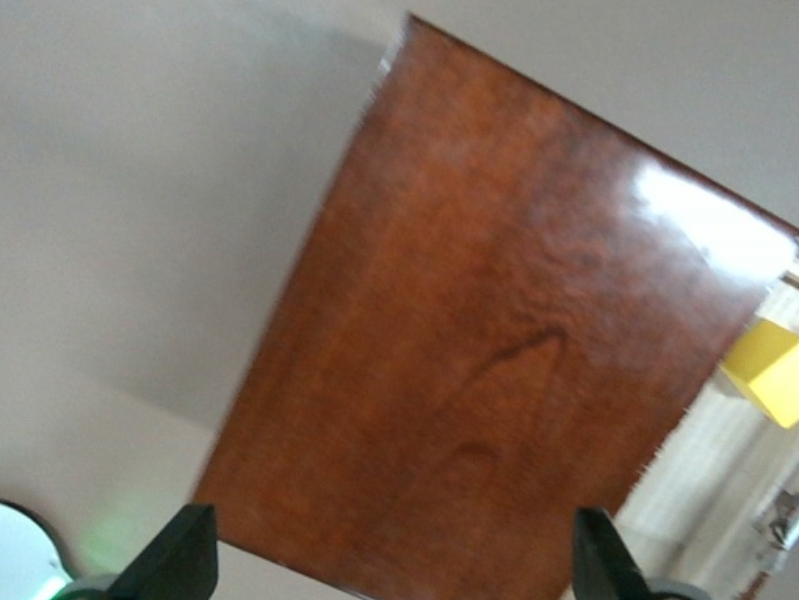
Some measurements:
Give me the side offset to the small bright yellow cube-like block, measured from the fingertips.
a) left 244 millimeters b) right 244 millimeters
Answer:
b
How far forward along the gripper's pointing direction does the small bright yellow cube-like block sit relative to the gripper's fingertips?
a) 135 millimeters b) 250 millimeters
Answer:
b
